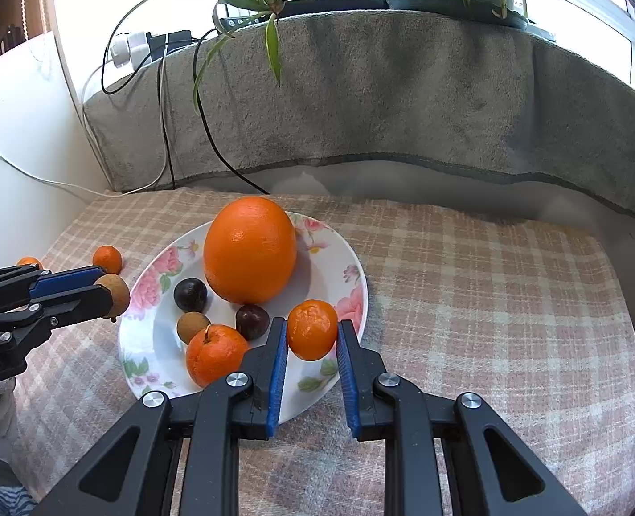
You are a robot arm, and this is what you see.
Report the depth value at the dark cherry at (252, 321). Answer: Roughly 164 millimeters.
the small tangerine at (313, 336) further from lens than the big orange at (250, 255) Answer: No
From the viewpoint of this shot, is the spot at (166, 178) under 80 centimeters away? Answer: Yes
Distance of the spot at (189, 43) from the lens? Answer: Close to 237 millimeters.
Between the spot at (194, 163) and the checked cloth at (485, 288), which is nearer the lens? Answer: The checked cloth at (485, 288).
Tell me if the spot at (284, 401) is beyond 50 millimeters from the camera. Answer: Yes
